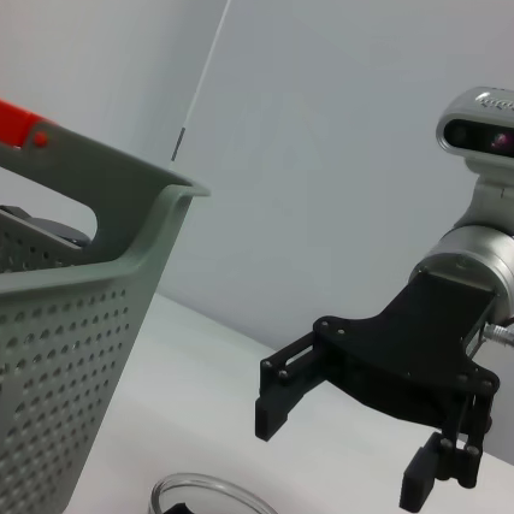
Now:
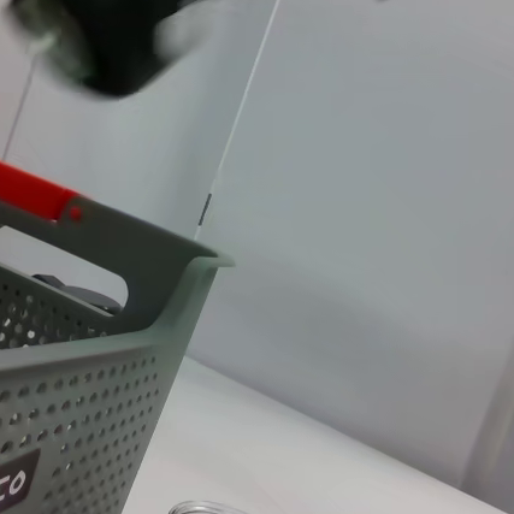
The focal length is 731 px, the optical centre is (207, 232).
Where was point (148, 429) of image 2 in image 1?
[118, 364]
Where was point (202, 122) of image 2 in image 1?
[176, 50]
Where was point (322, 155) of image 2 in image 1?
[299, 88]
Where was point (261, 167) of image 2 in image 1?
[237, 100]
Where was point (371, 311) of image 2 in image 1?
[345, 248]
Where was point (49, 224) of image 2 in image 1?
[13, 151]
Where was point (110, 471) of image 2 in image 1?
[78, 406]
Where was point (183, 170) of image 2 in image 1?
[156, 101]
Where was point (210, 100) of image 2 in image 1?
[184, 27]
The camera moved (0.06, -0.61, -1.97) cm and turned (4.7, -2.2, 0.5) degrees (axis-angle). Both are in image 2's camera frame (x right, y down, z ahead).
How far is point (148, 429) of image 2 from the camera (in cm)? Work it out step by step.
Same point in image 1: (118, 364)
Lens distortion: small
Without the rotation = (118, 364) rotated by (-4.7, 2.2, -0.5) degrees = (146, 427)
Disparity in x = 146 − 148 = -2 px, too small to triangulate
Depth ≈ 37.6 cm
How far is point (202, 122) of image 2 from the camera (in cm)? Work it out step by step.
Same point in image 1: (176, 50)
Lens distortion: small
Without the rotation = (176, 50) rotated by (-4.7, 2.2, -0.5) degrees = (203, 113)
Disparity in y = 113 − 122 = -9 px, too small to triangulate
Depth ≈ 83.3 cm
